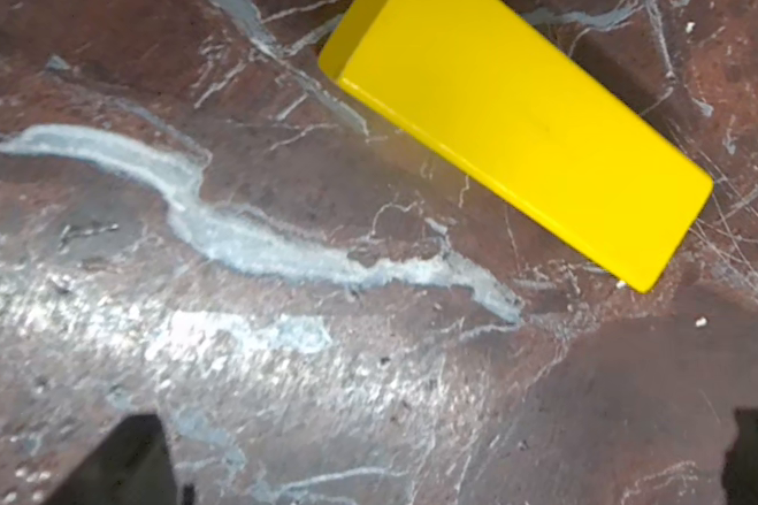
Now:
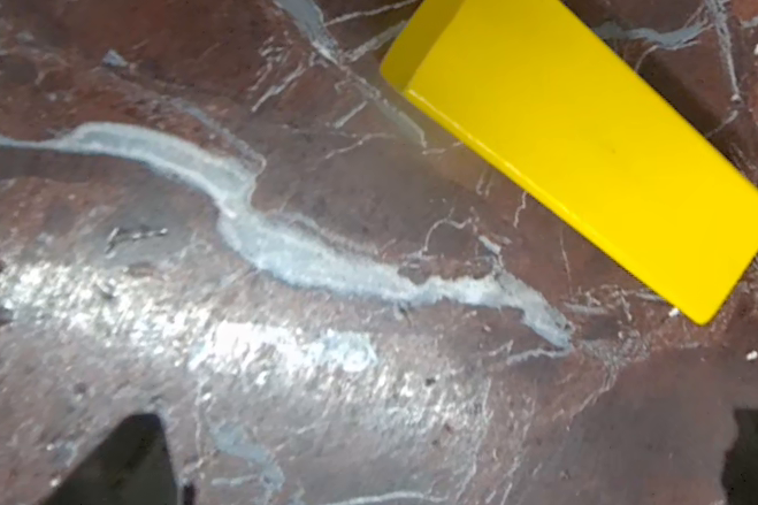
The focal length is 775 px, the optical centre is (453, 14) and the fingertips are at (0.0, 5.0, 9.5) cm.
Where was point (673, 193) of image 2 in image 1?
[612, 171]
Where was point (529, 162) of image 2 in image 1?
[471, 148]
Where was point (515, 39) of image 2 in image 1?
[448, 30]
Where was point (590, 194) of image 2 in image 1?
[532, 177]
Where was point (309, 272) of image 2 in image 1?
[260, 259]
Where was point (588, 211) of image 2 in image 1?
[531, 192]
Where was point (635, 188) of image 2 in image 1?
[575, 167]
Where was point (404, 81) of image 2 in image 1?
[339, 73]
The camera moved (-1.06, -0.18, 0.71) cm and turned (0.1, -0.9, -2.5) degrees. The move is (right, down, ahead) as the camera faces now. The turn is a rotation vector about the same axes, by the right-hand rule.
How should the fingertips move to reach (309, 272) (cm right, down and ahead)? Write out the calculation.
Same point in image 1: (260, 259)
Lens distortion: small
Without the rotation = (260, 259) rotated by (-0.1, 0.9, 2.5) degrees = (262, 251)
Disparity in x = 262 - 309 = -47 px
Pixels from centre = 262 - 453 = -191 px
Depth = (focal length * move right - pixels from centre * move ahead) / disparity = (775 * (-1.06) - (-191) * 0.71) / (-47) = (-821.5 - (-135.61)) / (-47) = -685.89 / (-47) = 14.6 cm
Right of the camera ~ -2.7 cm
Down from the camera ~ 4.5 cm
Offset = (right, down, depth) - fingertips = (-2.7, 4.5, 14.6) - (0.0, 5.0, 9.5) = (-2.7, -0.5, 5.1) cm
Between the fingers? no
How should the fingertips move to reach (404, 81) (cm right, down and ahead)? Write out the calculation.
Same point in image 1: (339, 73)
Lens distortion: small
Without the rotation = (339, 73) rotated by (-0.1, 0.9, 2.5) degrees = (349, 69)
Disparity in x = 349 - 404 = -55 px
Pixels from centre = 349 - 453 = -104 px
Depth = (focal length * move right - pixels from centre * move ahead) / disparity = (775 * (-1.06) - (-104) * 0.71) / (-55) = (-821.5 - (-73.84)) / (-55) = -747.66 / (-55) = 13.6 cm
Right of the camera = (x - centre x) * depth / focal length = (404 - 453) * 13.6 / 775 = -0.9 cm
Down from the camera = (y - centre y) * depth / focal length = (81 - 14) * 13.6 / 775 = 1.2 cm
Offset = (right, down, depth) - fingertips = (-0.9, 1.2, 13.6) - (0.0, 5.0, 9.5) = (-0.9, -3.8, 4.1) cm
Between the fingers? no
